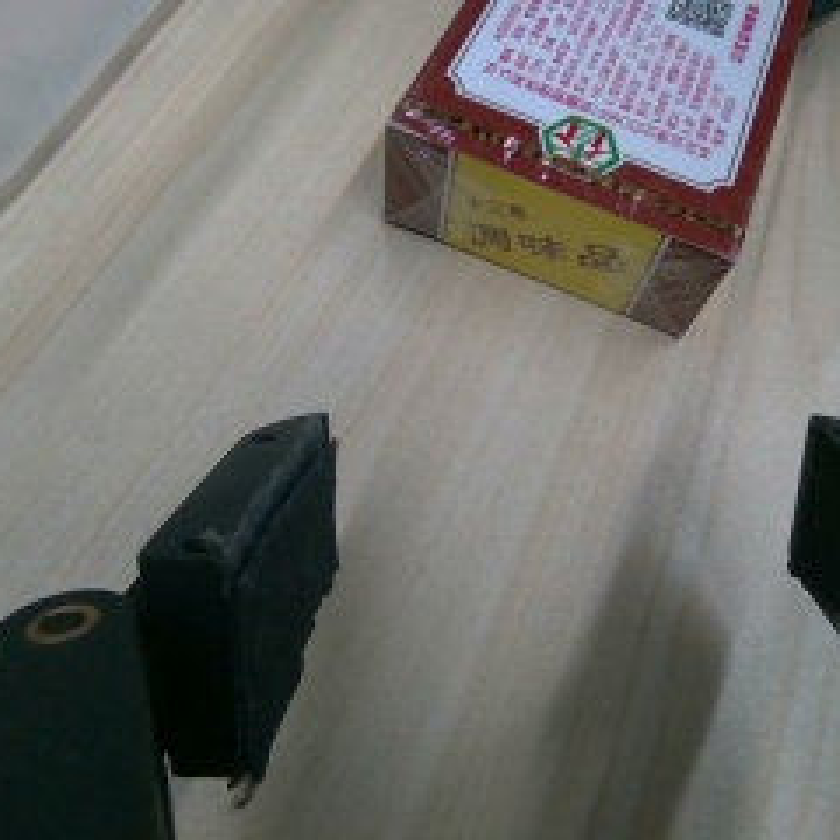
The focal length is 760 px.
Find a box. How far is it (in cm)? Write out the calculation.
Pixel: (579, 127)
Endpoints: (419, 79), (756, 173)
Span in pixels = √((756 − 419)² + (173 − 79)²) = 350 px
Real span ≈ 5.8 cm
Depth = focal length × real span ÷ span in pixels = 760 × 5.8 ÷ 350 = 12.6 cm
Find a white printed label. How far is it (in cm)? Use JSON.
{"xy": [645, 64], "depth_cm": 13.3}
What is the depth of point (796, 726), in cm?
11.5
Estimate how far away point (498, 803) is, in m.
0.105
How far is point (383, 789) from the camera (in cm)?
10.4
